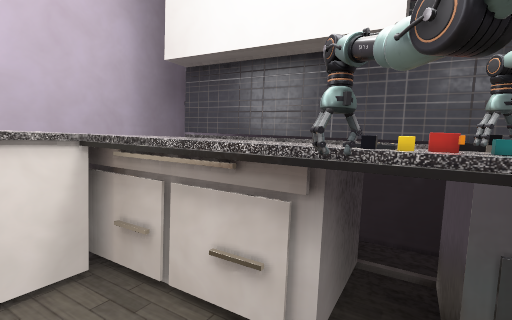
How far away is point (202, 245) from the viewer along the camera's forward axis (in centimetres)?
141.9

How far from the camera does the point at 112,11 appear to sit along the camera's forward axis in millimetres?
2738

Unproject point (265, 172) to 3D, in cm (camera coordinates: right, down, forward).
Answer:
(4.1, 5.4, 121.2)

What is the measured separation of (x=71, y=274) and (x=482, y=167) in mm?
2044

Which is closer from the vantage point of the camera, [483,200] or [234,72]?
[483,200]

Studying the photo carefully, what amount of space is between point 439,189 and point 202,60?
2316mm

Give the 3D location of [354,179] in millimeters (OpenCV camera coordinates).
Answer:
(598, 118, 1690)

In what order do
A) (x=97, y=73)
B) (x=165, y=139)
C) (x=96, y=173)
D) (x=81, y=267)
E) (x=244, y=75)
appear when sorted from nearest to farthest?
(x=165, y=139)
(x=81, y=267)
(x=96, y=173)
(x=244, y=75)
(x=97, y=73)

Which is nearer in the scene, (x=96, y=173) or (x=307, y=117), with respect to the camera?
(x=96, y=173)

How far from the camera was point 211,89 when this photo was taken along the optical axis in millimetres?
2657

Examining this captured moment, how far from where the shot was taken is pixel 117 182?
5.735 feet

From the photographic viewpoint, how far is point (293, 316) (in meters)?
1.231

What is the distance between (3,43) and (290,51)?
6.982 feet

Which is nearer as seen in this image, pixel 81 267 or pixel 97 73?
pixel 81 267

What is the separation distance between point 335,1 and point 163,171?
149.9cm

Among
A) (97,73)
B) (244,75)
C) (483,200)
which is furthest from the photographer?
(97,73)

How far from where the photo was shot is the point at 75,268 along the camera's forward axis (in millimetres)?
1677

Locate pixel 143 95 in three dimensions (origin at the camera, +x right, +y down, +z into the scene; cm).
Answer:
(-126.0, -72.2, 311.8)

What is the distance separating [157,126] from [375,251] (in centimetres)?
266.5

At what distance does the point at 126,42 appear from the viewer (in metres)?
2.891

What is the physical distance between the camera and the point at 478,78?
1657 millimetres

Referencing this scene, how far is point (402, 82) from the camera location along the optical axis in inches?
73.06

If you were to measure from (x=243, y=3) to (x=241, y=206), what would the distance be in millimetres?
1630
